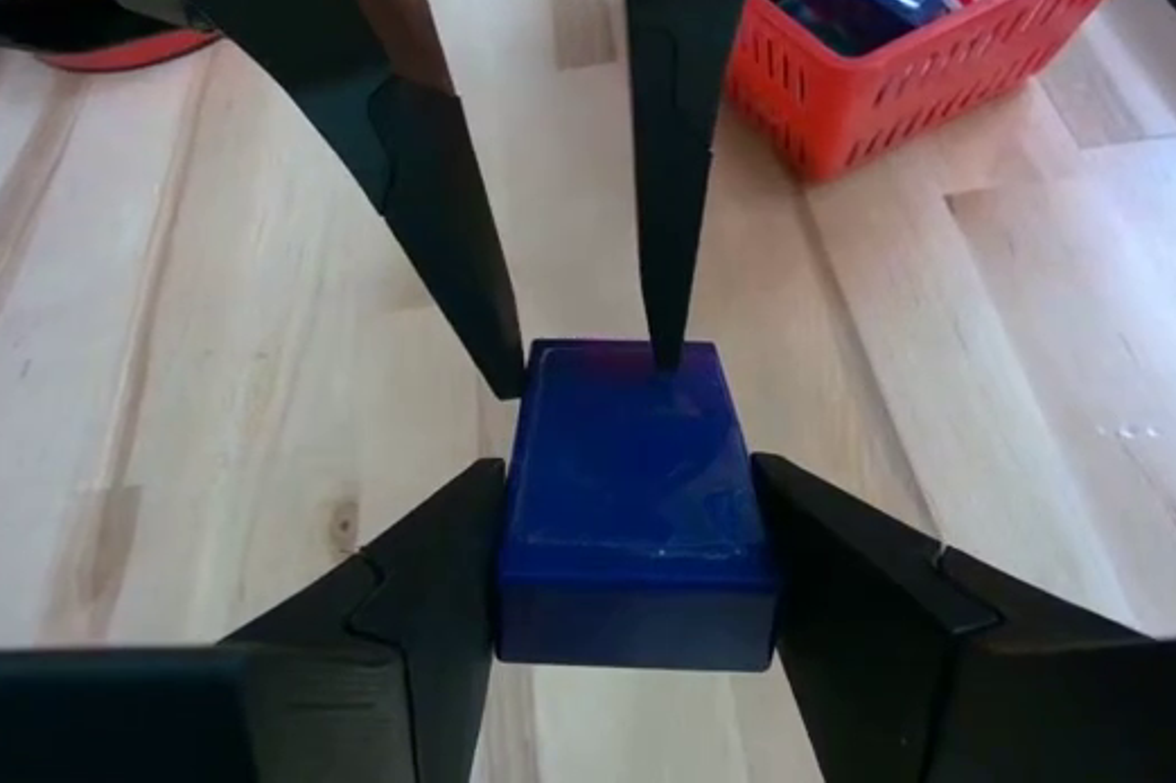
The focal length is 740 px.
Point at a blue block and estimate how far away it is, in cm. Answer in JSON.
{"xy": [637, 572], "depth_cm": 8.5}
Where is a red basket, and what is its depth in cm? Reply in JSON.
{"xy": [838, 107], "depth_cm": 19.3}
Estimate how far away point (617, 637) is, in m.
0.088
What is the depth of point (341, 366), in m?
0.218
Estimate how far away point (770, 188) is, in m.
0.229
